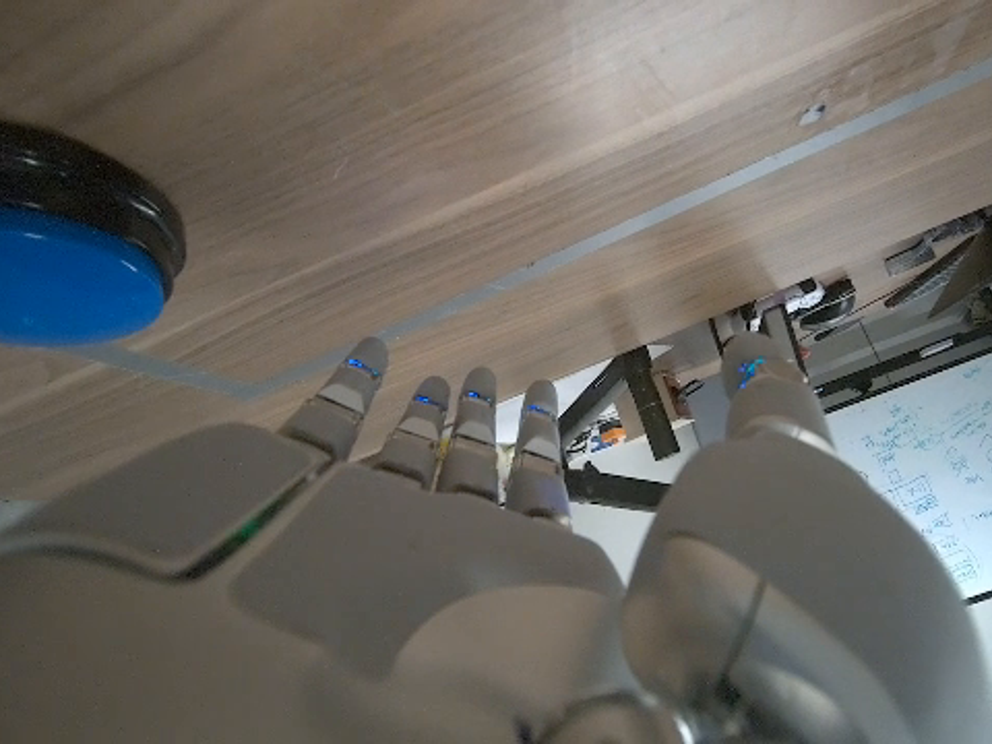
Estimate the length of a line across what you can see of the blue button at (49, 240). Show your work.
Real span ≈ 7.4 cm
Endpoints: (49, 131), (49, 346)
Apparent span = 346 - 131 = 215 px
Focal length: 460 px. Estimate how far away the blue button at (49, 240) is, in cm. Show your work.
Depth = focal length * real span / apparent span = 460 * 7.4 / 215 = 15.8 cm
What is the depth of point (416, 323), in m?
0.33
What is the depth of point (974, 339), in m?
1.74
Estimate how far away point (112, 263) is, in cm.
16.1
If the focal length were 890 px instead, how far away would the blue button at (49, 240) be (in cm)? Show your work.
Depth = focal length * real span / apparent span = 890 * 7.4 / 215 = 30.6 cm
